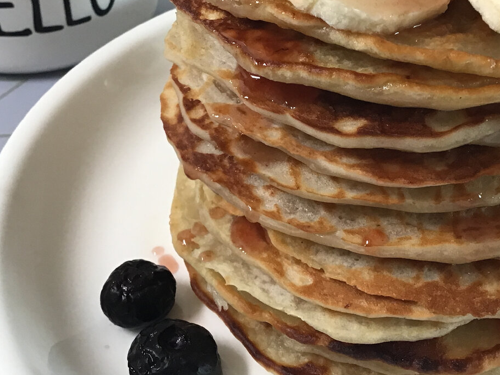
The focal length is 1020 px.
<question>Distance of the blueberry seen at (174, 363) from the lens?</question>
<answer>6.7 inches or so.</answer>
